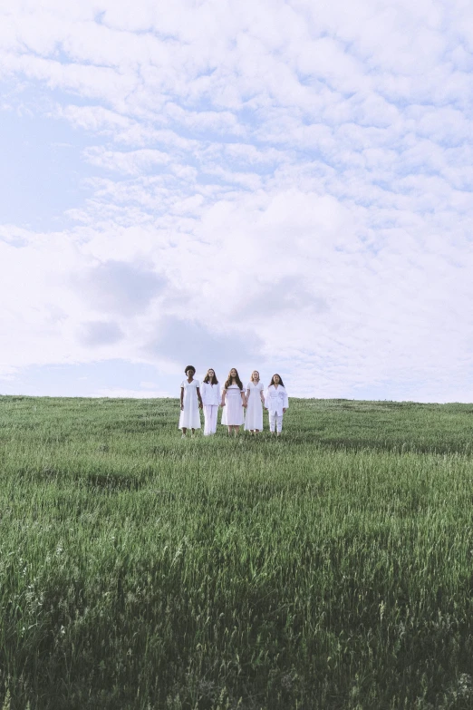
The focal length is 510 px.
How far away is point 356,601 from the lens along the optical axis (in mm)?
4574

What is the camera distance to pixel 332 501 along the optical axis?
25.8 ft

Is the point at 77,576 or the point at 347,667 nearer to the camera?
the point at 347,667

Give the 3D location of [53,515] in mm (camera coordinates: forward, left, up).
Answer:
(6930, 2502, -2187)

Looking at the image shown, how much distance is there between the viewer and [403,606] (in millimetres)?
4648

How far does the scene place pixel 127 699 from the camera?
3.38 m

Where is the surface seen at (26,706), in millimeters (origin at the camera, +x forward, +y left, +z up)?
(3139, 1296, -2171)

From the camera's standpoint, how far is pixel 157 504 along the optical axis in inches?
292

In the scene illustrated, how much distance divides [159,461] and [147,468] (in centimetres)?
92

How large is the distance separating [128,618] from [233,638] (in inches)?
34.3

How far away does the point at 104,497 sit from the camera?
8.02 m

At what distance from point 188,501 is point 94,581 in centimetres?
311

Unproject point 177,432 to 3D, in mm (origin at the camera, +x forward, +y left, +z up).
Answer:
(20938, 2445, -3173)

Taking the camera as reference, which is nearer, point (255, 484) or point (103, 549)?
point (103, 549)

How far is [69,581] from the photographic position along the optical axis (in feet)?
14.9

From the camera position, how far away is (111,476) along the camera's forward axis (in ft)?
32.7

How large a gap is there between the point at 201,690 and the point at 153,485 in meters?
5.72

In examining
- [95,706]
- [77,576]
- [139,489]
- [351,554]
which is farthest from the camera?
[139,489]

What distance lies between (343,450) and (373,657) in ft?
37.8

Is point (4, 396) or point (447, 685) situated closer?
point (447, 685)

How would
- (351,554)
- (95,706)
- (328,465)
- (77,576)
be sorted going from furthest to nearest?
(328,465), (351,554), (77,576), (95,706)

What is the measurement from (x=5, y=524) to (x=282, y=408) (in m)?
14.3

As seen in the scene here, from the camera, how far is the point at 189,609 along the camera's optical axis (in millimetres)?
4242
